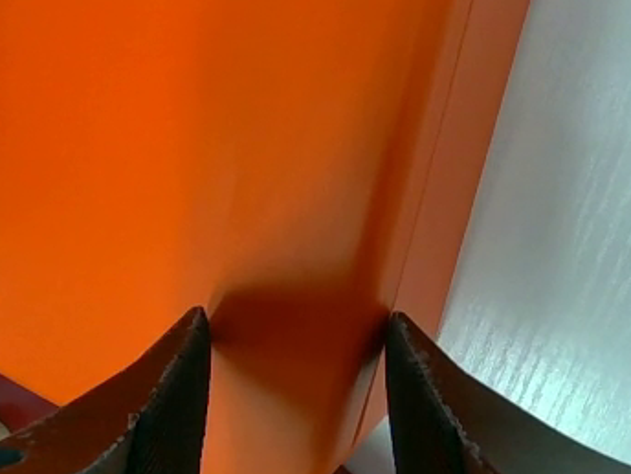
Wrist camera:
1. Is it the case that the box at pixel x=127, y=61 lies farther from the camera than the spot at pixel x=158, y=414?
yes
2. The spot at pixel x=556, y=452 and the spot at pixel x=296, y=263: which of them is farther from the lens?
the spot at pixel x=296, y=263
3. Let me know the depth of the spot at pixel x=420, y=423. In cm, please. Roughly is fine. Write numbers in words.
ten centimetres
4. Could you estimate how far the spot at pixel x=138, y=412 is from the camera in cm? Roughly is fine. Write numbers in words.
nine centimetres
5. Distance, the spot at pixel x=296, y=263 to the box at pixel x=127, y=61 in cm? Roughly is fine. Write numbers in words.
five centimetres
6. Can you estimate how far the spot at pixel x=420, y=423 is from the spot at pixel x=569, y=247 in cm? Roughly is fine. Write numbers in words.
nine centimetres
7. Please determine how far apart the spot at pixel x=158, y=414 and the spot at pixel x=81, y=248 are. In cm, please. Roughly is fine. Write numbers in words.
eight centimetres
